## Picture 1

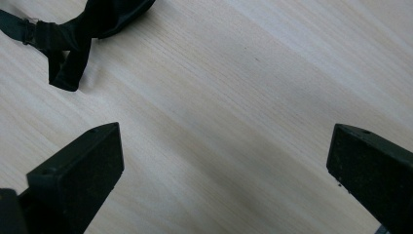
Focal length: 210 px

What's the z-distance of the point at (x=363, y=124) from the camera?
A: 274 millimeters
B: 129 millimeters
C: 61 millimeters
B: 129 millimeters
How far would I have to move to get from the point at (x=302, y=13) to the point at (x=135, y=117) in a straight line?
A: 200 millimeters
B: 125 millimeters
B: 125 millimeters
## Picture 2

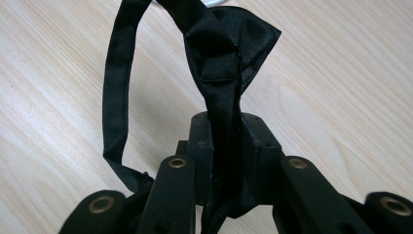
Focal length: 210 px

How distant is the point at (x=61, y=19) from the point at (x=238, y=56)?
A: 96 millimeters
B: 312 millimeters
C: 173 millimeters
C: 173 millimeters
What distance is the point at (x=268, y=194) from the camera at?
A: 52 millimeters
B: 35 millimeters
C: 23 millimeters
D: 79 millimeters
D: 79 millimeters
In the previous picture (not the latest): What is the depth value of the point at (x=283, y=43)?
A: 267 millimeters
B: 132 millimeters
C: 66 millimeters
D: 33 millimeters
B: 132 millimeters
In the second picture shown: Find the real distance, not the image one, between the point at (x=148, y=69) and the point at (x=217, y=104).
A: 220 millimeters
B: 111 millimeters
B: 111 millimeters
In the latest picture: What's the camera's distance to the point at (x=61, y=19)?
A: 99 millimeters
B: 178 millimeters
B: 178 millimeters
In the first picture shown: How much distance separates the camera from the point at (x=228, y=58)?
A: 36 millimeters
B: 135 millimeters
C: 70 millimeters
B: 135 millimeters
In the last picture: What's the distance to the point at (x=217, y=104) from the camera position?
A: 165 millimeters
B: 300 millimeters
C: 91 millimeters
C: 91 millimeters
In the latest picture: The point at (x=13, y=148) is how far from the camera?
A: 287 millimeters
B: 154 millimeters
B: 154 millimeters
